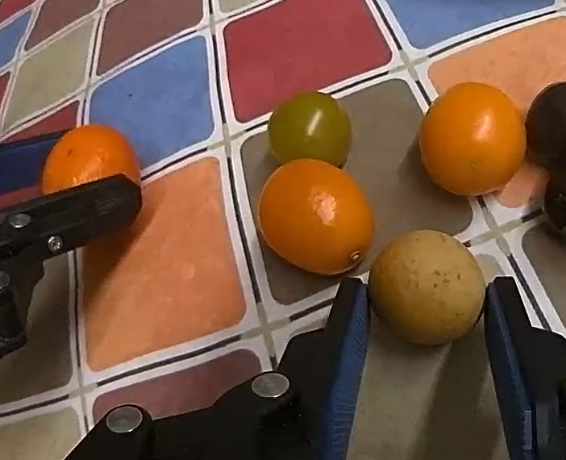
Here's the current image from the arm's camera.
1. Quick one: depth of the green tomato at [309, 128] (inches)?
The estimated depth of the green tomato at [309, 128] from the camera is 5.9 in.
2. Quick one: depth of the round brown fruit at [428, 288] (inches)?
The estimated depth of the round brown fruit at [428, 288] from the camera is 4.3 in.
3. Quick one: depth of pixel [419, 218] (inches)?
The estimated depth of pixel [419, 218] from the camera is 5.9 in.
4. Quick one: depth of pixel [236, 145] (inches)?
The estimated depth of pixel [236, 145] from the camera is 7.4 in.
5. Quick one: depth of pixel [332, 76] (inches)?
The estimated depth of pixel [332, 76] from the camera is 7.4 in.
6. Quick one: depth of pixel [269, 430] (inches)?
The estimated depth of pixel [269, 430] from the camera is 3.1 in.
